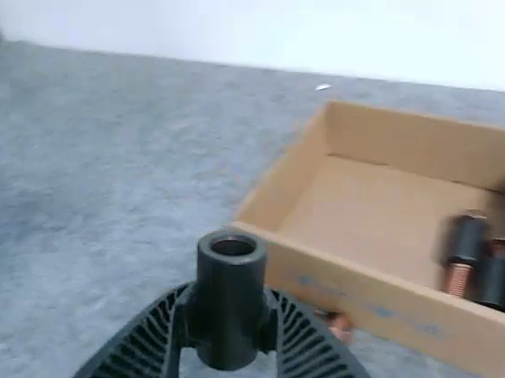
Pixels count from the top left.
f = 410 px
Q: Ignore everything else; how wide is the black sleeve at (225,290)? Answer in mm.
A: 21 mm.
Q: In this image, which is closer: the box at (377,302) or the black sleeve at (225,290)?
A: The black sleeve.
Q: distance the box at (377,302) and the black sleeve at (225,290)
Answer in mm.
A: 127 mm.
